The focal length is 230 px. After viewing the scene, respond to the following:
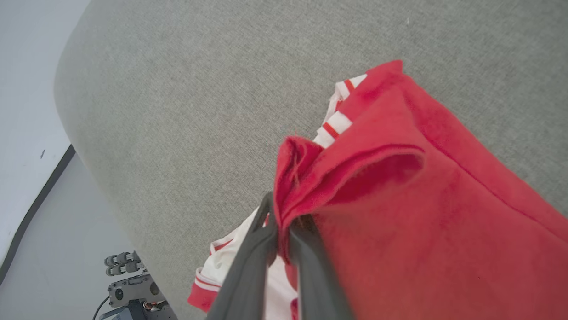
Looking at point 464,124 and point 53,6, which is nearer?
point 464,124

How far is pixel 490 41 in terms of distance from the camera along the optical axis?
0.127m

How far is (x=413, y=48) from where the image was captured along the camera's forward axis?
139mm

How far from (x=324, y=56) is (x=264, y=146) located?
0.243ft

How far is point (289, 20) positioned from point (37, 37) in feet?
2.862

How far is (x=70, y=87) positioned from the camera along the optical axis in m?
0.267

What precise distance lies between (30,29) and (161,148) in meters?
0.798

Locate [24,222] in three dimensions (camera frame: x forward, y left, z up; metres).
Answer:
(0.870, 1.080, -0.261)

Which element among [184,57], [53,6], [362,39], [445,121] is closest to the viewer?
[445,121]

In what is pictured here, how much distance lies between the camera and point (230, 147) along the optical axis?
16.9 cm

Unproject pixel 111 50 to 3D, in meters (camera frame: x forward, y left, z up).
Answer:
(0.244, 0.194, 0.123)

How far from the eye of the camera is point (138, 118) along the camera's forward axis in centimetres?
21.5

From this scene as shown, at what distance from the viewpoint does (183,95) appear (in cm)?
19.5

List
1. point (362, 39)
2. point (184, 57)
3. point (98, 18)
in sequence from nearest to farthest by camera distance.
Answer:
point (362, 39) → point (184, 57) → point (98, 18)

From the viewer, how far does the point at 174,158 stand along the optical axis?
7.51 inches

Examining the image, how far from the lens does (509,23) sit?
126 millimetres

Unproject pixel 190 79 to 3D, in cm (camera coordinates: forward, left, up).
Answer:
(19.4, 8.1, 7.0)

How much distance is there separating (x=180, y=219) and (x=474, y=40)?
235mm

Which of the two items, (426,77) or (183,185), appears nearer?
(426,77)

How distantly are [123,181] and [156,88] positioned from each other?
96 millimetres

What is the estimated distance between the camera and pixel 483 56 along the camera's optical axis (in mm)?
127

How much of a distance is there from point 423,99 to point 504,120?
48 millimetres

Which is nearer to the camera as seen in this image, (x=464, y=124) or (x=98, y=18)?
(x=464, y=124)
